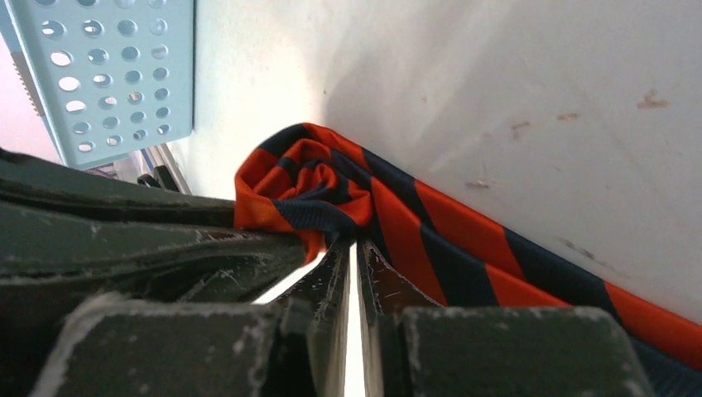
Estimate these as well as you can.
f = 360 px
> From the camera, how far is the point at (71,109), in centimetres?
The camera is 19.6 cm from the point at (71,109).
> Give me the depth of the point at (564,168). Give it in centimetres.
Roughly 8.7 cm from the viewpoint.
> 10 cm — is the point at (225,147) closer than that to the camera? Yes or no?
No.
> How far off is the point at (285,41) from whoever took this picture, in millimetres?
The camera is 155 mm from the point at (285,41).
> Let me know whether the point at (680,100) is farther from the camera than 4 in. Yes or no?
No.
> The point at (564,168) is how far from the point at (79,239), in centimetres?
About 10.9 cm, straight-line.
